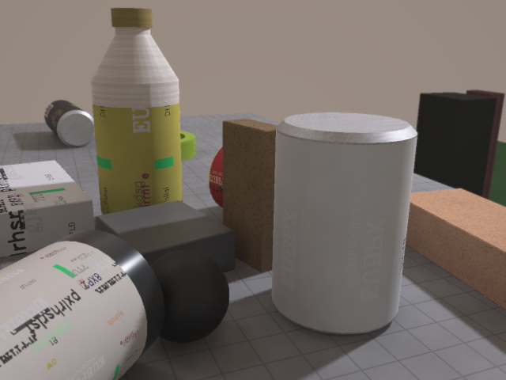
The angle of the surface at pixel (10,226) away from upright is 0°.
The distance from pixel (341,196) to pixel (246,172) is 103 mm.
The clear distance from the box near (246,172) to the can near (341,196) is 21 mm.
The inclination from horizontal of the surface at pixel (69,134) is 90°.
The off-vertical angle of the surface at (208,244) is 0°.
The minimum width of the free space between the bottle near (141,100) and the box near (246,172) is 57 mm.
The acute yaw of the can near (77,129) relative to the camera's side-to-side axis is 61°.
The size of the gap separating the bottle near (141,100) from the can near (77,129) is 293 mm.
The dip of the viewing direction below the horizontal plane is 17°.
